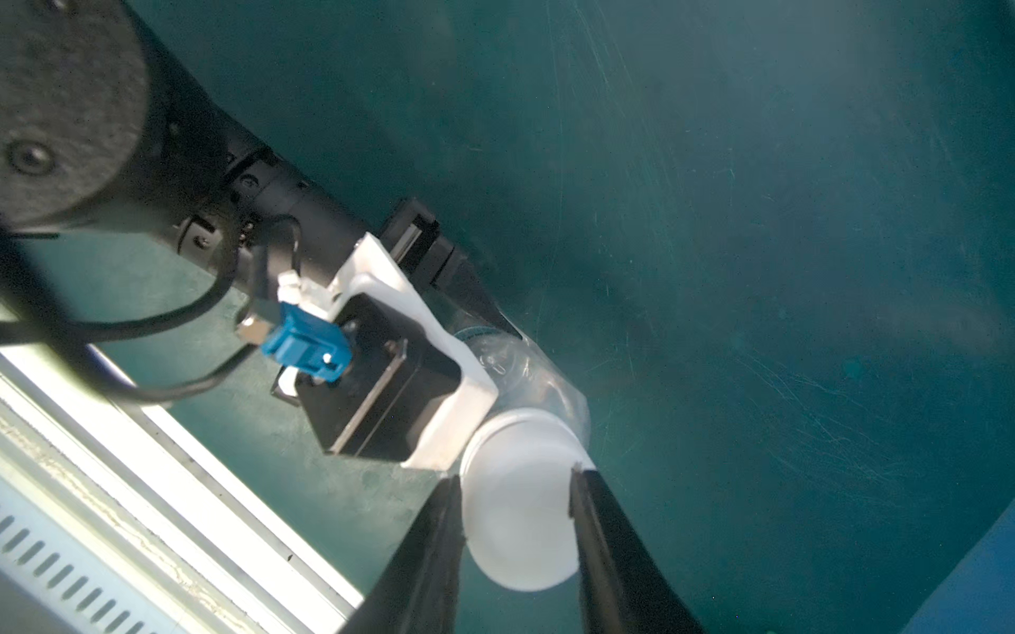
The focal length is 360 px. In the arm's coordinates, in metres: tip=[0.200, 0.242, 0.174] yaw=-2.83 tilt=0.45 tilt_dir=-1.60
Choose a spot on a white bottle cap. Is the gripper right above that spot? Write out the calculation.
White bottle cap: at (519, 504)
Going straight down, the gripper lands at: (508, 494)
Offset right in the image ≈ 0.003 m
Offset up in the image ≈ -0.003 m
Image right, in the arm's axes = (cos(yaw), sin(yaw)) = (cos(-2.83), sin(-2.83)) = (-0.952, -0.307)
Image up, in the arm's axes = (-sin(yaw), cos(yaw)) = (0.307, -0.952)
Move = offset right × image right + offset up × image up = 0.003 × (-0.952, -0.307) + (-0.003) × (0.307, -0.952) = (-0.004, 0.002) m
Target = tip + move = (0.200, 0.242) + (-0.004, 0.002) = (0.196, 0.244) m
Distance to move = √((-0.004)² + 0.002²) = 0.004 m
Lined up (within 0.02 m)? 0.004 < 0.02, so yes
